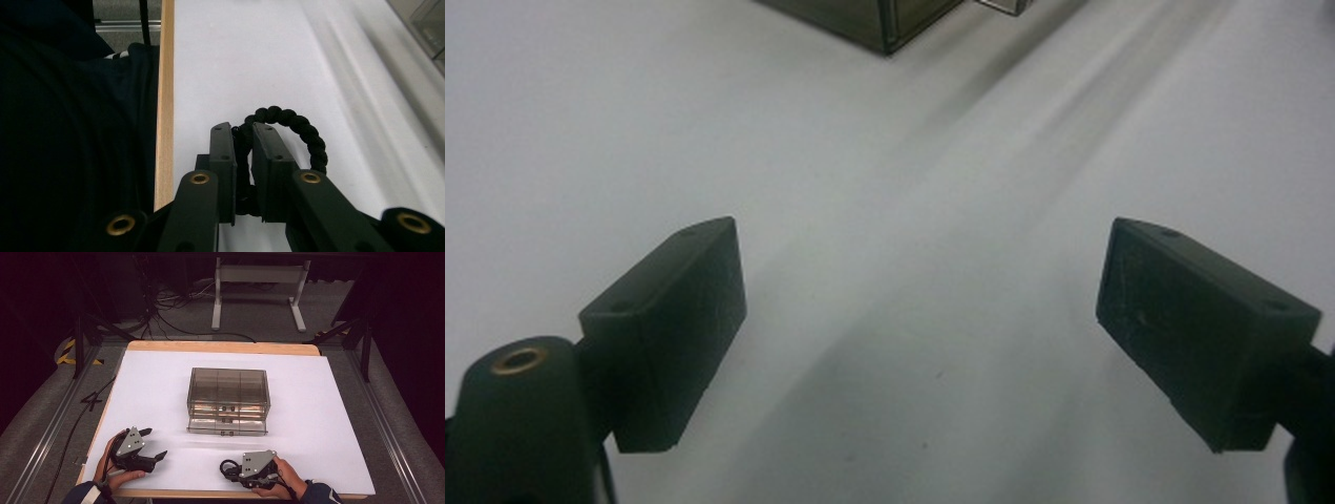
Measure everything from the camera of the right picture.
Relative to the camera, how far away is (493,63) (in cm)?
21.7

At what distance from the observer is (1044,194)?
0.458 ft

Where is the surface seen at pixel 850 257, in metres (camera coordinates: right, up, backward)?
(-0.011, -0.001, -0.134)

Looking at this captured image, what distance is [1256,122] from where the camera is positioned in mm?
147

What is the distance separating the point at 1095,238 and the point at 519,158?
0.209m

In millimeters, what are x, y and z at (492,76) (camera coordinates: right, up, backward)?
(-185, 82, -211)

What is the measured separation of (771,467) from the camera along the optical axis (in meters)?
0.103

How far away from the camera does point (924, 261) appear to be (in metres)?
0.130

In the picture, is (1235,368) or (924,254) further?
(924,254)

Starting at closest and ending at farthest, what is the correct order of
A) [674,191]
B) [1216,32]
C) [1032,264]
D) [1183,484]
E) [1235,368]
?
[1235,368], [1183,484], [1032,264], [674,191], [1216,32]

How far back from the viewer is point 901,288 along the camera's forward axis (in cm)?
12.6

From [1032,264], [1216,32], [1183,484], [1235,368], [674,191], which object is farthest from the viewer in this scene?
[1216,32]

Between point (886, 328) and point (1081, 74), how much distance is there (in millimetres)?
124

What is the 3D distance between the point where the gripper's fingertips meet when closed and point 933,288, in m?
0.016

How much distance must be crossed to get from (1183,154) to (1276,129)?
33mm

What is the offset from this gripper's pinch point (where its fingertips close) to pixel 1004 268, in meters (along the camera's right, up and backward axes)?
(0.022, -0.002, -0.015)

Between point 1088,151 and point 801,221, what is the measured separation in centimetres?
9.5

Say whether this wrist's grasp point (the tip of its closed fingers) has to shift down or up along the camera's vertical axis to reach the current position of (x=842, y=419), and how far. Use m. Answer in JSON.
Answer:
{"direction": "down", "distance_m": 0.037}

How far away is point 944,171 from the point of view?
149 mm

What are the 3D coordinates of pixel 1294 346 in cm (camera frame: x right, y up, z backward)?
(5.2, -1.2, -5.8)

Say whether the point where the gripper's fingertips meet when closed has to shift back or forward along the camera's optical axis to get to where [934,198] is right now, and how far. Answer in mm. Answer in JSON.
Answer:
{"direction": "forward", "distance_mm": 31}

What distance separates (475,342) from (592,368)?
0.327 ft

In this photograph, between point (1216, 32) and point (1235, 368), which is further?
point (1216, 32)

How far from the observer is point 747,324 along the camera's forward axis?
124 mm

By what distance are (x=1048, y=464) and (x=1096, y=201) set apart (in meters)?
0.078

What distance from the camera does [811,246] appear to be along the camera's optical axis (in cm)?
13.7
